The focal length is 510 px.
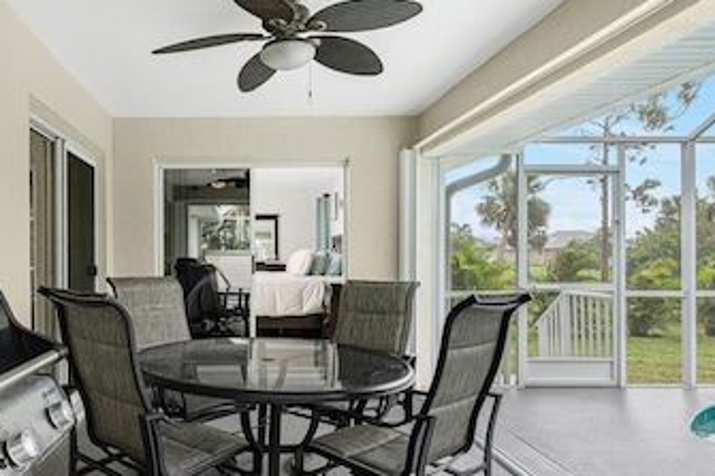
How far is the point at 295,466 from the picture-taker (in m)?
2.64

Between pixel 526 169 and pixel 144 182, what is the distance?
11.8ft

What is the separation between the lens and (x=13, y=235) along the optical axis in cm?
245

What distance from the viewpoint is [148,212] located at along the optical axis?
4619mm

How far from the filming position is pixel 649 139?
5.62 meters

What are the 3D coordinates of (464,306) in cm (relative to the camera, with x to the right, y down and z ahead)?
(32, 24, 187)

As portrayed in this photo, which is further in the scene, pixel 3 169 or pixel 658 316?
pixel 658 316

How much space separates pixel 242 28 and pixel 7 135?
1.47m

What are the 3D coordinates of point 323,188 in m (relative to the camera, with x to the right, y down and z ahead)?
(-0.75, -0.85, 9.36)

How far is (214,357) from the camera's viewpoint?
235 centimetres

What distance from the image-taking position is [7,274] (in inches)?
93.5

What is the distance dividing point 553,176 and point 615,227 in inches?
28.3

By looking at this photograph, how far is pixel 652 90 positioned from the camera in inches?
160

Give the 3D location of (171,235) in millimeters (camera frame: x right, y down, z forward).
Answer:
(-1917, -19, 4913)

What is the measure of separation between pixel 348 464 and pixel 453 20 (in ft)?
8.15

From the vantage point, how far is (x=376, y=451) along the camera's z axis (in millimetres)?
2061

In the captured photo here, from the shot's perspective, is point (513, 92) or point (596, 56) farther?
point (513, 92)

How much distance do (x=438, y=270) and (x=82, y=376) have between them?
12.3 ft

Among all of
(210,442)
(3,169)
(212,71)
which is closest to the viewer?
(210,442)

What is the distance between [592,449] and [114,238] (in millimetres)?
4073

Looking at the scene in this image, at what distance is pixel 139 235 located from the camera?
4.59 m

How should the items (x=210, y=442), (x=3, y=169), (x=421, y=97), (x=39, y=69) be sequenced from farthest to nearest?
(x=421, y=97), (x=39, y=69), (x=3, y=169), (x=210, y=442)

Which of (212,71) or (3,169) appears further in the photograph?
(212,71)
